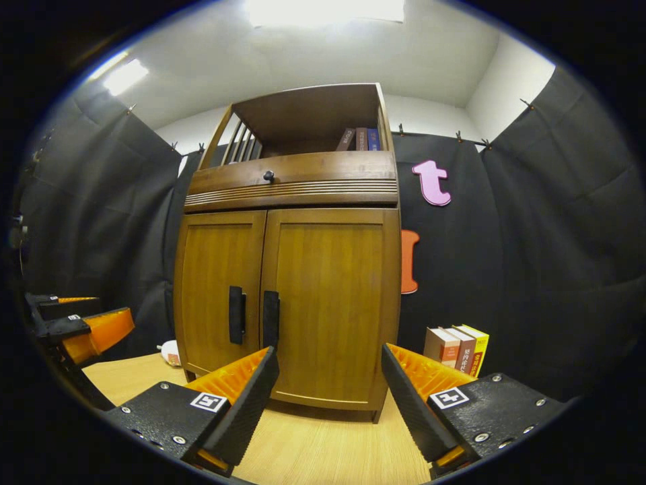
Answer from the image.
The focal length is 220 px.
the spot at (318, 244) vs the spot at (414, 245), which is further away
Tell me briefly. Probably the spot at (414, 245).
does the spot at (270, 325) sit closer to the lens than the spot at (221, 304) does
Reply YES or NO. YES
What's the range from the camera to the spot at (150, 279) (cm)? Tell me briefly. About 95.1cm.
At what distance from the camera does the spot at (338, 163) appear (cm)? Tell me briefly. Looks like 46.1cm.
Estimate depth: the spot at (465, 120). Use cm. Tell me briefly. Looks like 131.9cm.
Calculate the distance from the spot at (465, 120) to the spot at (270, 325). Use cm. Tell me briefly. About 220.2cm, straight-line.
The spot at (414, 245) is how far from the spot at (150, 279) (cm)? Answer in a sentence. They're about 143.6cm apart.
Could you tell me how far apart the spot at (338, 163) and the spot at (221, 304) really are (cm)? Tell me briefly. Best guess: 45.6cm.
